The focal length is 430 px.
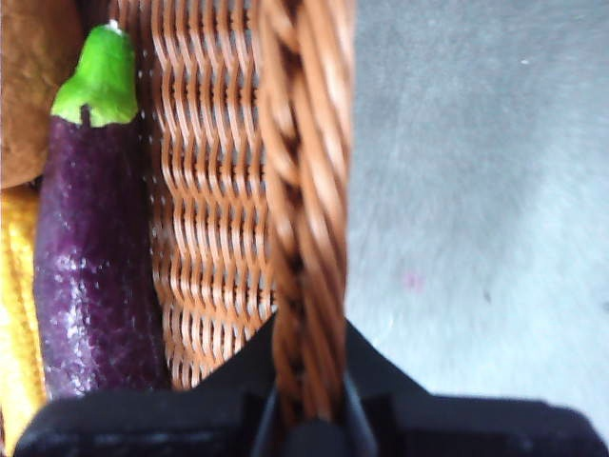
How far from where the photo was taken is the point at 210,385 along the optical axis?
0.081 m

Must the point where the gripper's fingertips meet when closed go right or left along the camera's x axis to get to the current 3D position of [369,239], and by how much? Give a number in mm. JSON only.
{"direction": "right", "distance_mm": 31}

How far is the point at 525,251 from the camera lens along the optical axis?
0.208 metres

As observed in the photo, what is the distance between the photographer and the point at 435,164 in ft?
0.694

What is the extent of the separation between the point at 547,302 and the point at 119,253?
19.6cm

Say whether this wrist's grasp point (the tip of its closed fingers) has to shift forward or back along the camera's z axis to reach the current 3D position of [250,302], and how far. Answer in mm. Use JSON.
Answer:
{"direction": "forward", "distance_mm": 40}

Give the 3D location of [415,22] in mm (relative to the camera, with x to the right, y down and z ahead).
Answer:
(48, -95, 200)

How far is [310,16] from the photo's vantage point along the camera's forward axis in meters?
0.072

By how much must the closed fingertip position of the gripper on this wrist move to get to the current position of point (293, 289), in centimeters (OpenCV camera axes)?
(-0.3, -1.4, -5.1)

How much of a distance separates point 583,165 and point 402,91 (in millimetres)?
88

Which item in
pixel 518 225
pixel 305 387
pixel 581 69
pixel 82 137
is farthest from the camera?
pixel 518 225

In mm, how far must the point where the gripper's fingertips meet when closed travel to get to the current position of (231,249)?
56

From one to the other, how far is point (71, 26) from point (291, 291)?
0.171 meters

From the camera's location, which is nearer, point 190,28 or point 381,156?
point 190,28

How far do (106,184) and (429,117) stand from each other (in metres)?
0.147

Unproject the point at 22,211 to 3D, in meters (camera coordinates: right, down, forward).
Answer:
(-0.121, -0.006, 0.180)

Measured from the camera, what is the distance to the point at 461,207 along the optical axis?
0.212 m

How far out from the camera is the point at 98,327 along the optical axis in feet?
0.539

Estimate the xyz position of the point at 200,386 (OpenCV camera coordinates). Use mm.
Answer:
(-21, 30, 81)

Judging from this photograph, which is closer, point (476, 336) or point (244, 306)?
point (244, 306)

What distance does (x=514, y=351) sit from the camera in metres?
0.220

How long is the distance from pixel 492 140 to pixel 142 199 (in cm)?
16.0

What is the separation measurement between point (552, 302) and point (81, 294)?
209 millimetres

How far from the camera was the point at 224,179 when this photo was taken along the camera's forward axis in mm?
173

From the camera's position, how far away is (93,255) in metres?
0.163

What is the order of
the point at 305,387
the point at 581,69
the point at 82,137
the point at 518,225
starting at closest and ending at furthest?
the point at 305,387
the point at 82,137
the point at 581,69
the point at 518,225

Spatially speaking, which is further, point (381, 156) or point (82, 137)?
point (381, 156)
